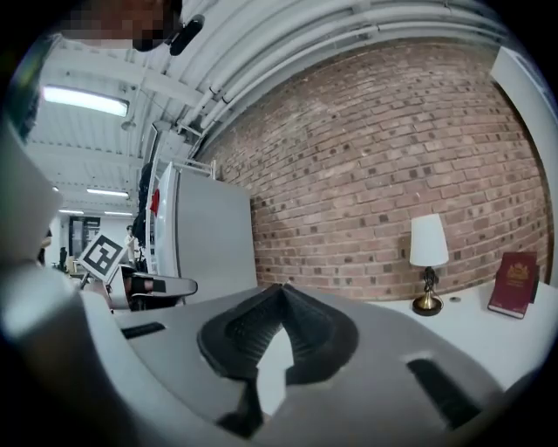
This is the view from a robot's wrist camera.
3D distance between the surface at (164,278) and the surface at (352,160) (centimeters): 82
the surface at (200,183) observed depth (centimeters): 62
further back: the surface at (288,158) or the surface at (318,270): surface at (288,158)
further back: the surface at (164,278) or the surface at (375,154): surface at (375,154)
